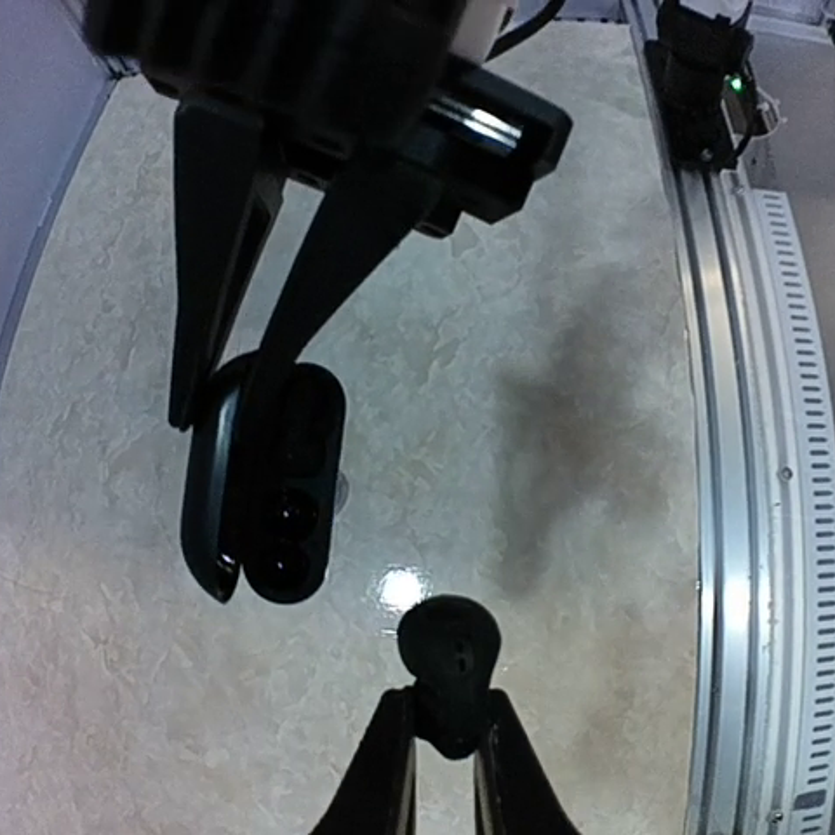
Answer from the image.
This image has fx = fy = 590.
<question>How far left or right, up or down, and forward or back must the fingertips move to reach the small black earbud at (447, 649), in m? Digits only. Positive means right and down and forward.</question>
<answer>(0.000, -0.020, -0.002)</answer>
